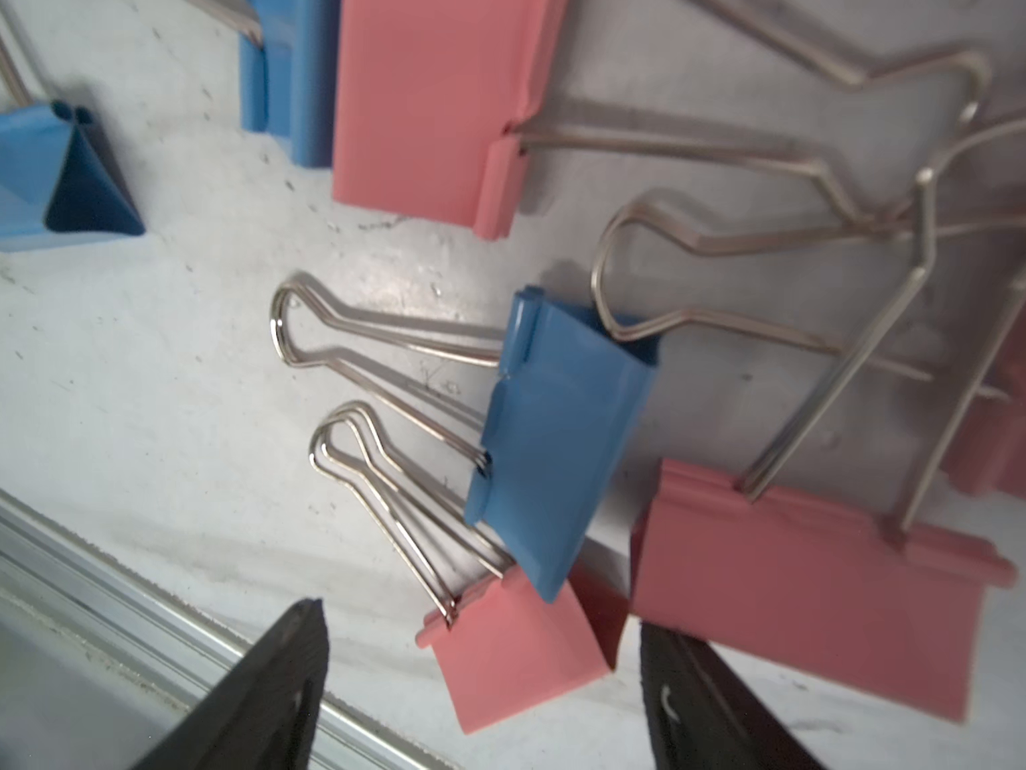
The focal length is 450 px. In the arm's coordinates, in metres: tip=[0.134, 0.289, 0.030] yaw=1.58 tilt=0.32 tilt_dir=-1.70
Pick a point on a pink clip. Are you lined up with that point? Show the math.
Pink clip: at (524, 661)
Spot straight below the gripper: (499, 585)
Error right in the image ≈ 0.008 m
Error up in the image ≈ -0.014 m
Image right, in the arm's axes = (cos(yaw), sin(yaw)) = (cos(1.58), sin(1.58)) = (-0.009, 1.000)
Image up, in the arm's axes = (-sin(yaw), cos(yaw)) = (-1.000, -0.009)
Move = error right * image right + error up * image up = 0.008 * (-0.009, 1.000) + (-0.014) * (-1.000, -0.009) = (0.014, 0.008) m
Goal = tip + move = (0.134, 0.289) + (0.014, 0.008) = (0.148, 0.297) m
Distance to move = sqrt(0.014^2 + 0.008^2) = 0.016 m
Lined up (within 0.02 m)? 0.016 < 0.02, so yes
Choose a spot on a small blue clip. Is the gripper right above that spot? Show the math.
Small blue clip: at (558, 438)
Spot straight below the gripper: (499, 585)
Error right in the image ≈ 0.011 m
Error up in the image ≈ 0.044 m
Image right, in the arm's axes = (cos(yaw), sin(yaw)) = (cos(1.58), sin(1.58)) = (-0.009, 1.000)
Image up, in the arm's axes = (-sin(yaw), cos(yaw)) = (-1.000, -0.009)
Move = error right * image right + error up * image up = 0.011 * (-0.009, 1.000) + 0.044 * (-1.000, -0.009) = (-0.044, 0.011) m
Goal = tip + move = (0.134, 0.289) + (-0.044, 0.011) = (0.090, 0.300) m
Distance to move = sqrt((-0.044)^2 + 0.011^2) = 0.045 m
Lined up (within 0.02 m)? 0.045 >= 0.02, so no
